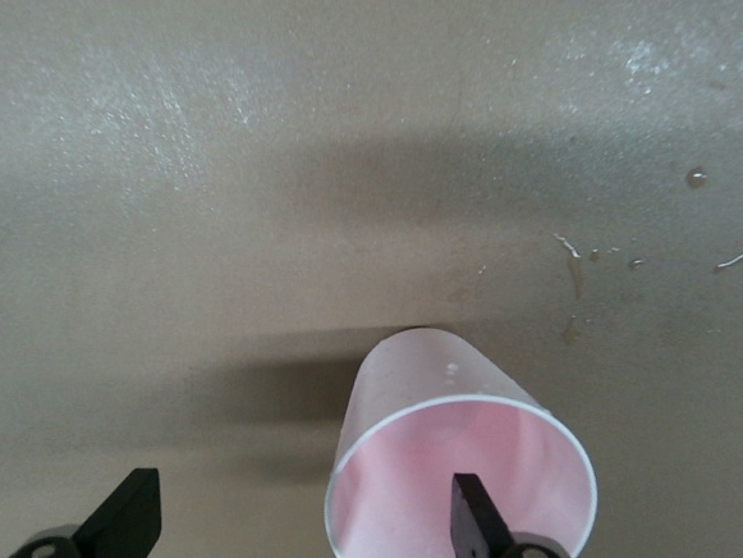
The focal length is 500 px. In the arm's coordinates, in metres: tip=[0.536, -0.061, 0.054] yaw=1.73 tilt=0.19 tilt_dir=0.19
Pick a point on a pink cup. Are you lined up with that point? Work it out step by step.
Pink cup: at (540, 485)
Going straight down, the gripper lands at: (313, 413)
Offset right in the picture ~ 0.078 m
Offset up in the picture ~ 0.003 m
Picture right, in the arm's axes = (cos(yaw), sin(yaw)) = (cos(1.73), sin(1.73)) = (-0.159, 0.987)
Picture up, in the arm's axes = (-sin(yaw), cos(yaw)) = (-0.987, -0.159)
Move = offset right * picture right + offset up * picture up = 0.078 * (-0.159, 0.987) + 0.003 * (-0.987, -0.159) = (-0.015, 0.077) m
New position = tip + move = (0.536, -0.061) + (-0.015, 0.077) = (0.521, 0.016) m
Distance to move = sqrt((-0.015)**2 + 0.077**2) = 0.078 m
Lined up (within 0.02 m)? 0.078 >= 0.02, so no
